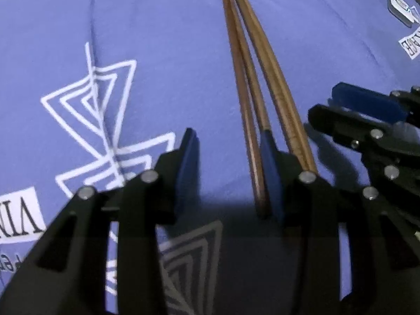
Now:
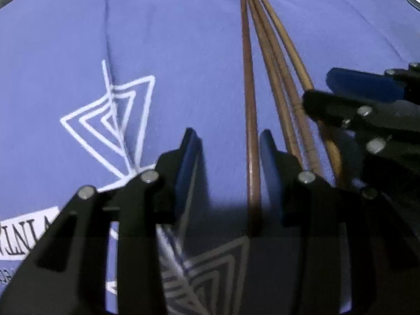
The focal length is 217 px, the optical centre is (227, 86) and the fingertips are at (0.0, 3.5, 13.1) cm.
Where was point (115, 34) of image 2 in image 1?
[100, 19]
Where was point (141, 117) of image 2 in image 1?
[120, 99]
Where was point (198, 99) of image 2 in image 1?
[178, 87]
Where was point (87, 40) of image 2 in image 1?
[72, 23]
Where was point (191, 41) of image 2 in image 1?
[175, 31]
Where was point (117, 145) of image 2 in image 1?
[97, 126]
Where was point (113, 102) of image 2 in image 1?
[94, 83]
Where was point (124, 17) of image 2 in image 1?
[110, 3]
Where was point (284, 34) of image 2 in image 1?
[262, 31]
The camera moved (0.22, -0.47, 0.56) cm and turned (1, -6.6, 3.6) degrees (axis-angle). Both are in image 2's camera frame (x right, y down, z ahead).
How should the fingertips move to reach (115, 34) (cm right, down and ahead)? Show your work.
Same point in image 1: (100, 19)
Lens distortion: too large to triangulate
Depth ≈ 17.2 cm
Right of the camera ≈ -10.1 cm
Down from the camera ≈ -4.6 cm
From the fingertips = (right, down, depth) − fingertips = (-10.1, -4.6, 17.2) − (0.0, 3.5, 13.1) = (-10.1, -8.1, 4.1) cm
Between the fingers? no
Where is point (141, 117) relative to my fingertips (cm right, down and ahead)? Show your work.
Same point in image 1: (120, 99)
Lens distortion: too large to triangulate
Depth ≈ 13.2 cm
Right of the camera ≈ -5.6 cm
Down from the camera ≈ 2.0 cm
From the fingertips = (right, down, depth) − fingertips = (-5.6, 2.0, 13.2) − (0.0, 3.5, 13.1) = (-5.6, -1.5, 0.1) cm
Between the fingers? no
